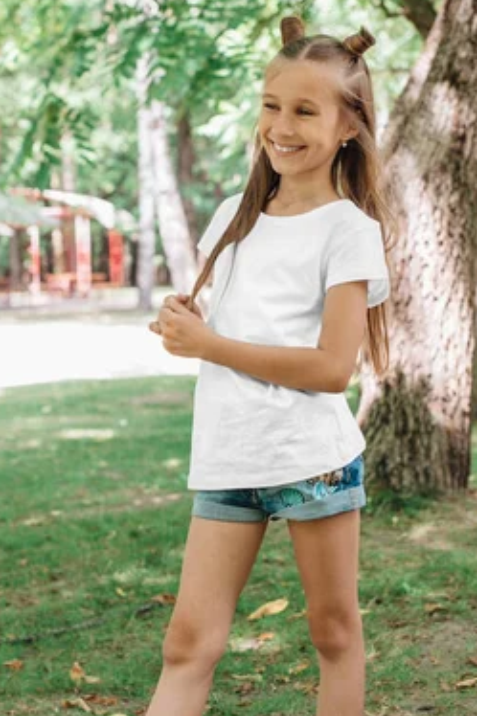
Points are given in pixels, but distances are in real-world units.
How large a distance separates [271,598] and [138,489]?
9.58ft

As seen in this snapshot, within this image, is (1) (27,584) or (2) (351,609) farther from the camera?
(1) (27,584)

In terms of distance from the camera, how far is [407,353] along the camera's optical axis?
7266 millimetres

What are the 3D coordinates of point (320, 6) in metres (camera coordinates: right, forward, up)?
(1.00, 17.62, 4.27)

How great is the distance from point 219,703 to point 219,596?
1.65 metres

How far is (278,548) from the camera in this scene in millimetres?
6832

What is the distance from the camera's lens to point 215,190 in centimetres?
4986

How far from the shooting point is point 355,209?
3012 millimetres

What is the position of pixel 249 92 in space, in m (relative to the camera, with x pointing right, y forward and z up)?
(0.12, 15.16, 2.77)

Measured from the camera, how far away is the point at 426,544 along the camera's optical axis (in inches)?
259

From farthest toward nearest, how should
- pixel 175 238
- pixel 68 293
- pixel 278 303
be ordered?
pixel 68 293, pixel 175 238, pixel 278 303

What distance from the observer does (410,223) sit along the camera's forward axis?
7221 millimetres

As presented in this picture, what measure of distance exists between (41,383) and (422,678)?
12179 millimetres

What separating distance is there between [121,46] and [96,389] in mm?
5101

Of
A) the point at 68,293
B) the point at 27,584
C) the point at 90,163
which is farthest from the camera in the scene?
the point at 68,293

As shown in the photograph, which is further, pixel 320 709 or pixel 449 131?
pixel 449 131

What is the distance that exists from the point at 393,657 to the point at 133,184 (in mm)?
46887

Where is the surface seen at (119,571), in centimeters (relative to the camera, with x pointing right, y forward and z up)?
(-53, 645, -95)

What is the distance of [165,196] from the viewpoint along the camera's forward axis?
21.9 metres

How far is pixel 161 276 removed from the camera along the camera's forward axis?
6137 cm

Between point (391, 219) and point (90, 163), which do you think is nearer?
point (391, 219)

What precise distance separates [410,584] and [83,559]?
169cm

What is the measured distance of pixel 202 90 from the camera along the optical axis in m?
11.2
